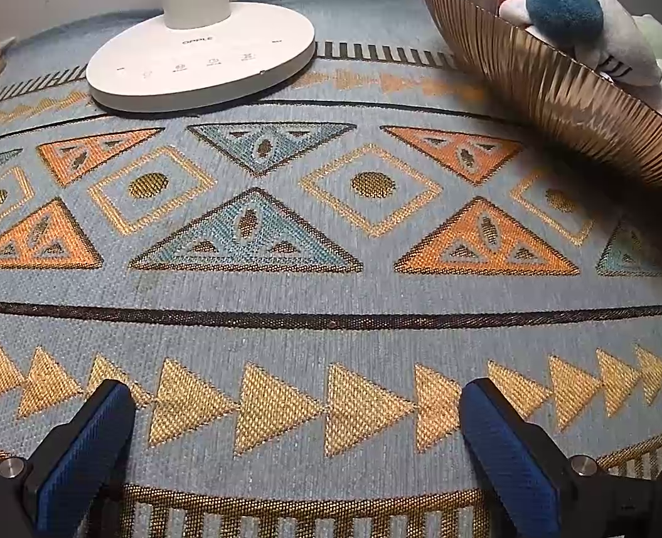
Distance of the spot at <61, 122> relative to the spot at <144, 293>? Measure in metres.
0.160 metres
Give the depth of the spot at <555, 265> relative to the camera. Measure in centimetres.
15.2 centimetres
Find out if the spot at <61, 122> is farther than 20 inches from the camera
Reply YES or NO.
NO
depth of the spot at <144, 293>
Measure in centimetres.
13.2 centimetres
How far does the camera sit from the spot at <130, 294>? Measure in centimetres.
13.1 centimetres
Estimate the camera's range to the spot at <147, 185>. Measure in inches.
6.4 inches
